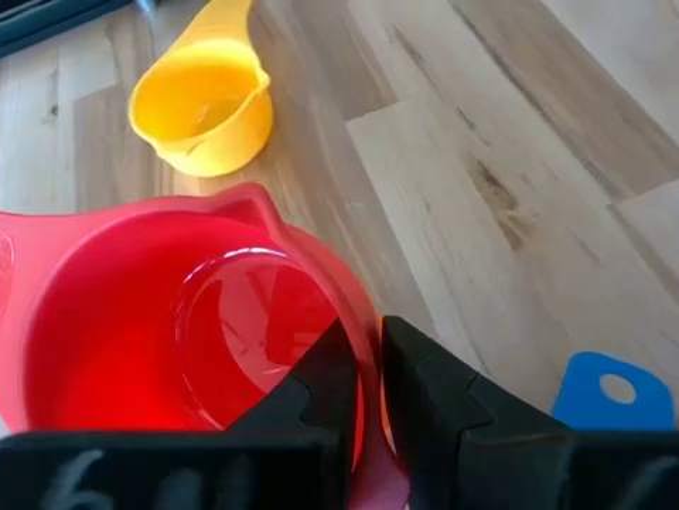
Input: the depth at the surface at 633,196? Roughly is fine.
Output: ~8 inches
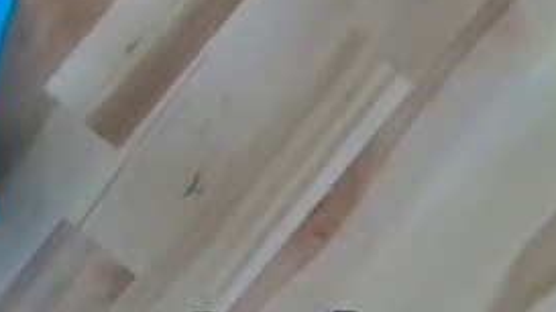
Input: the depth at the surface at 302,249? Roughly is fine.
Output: ~13 inches
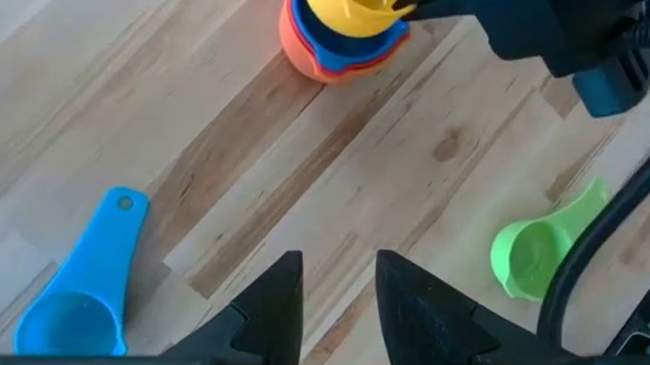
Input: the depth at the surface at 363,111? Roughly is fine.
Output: ~14 inches
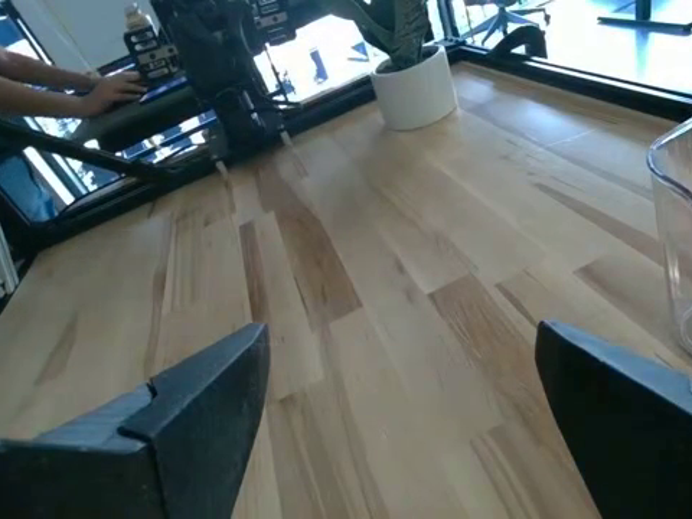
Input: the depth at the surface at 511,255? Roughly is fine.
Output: ~14 inches
